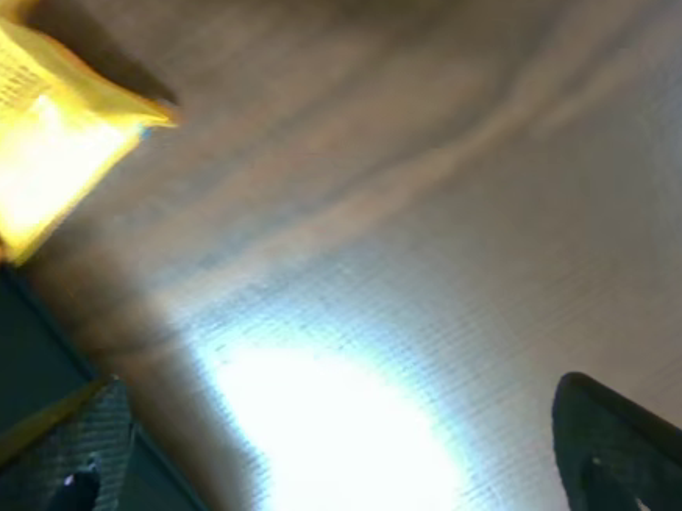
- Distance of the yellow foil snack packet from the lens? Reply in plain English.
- Approximately 140 millimeters.
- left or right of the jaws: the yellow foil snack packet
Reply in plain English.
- Left, as far as I can tell.
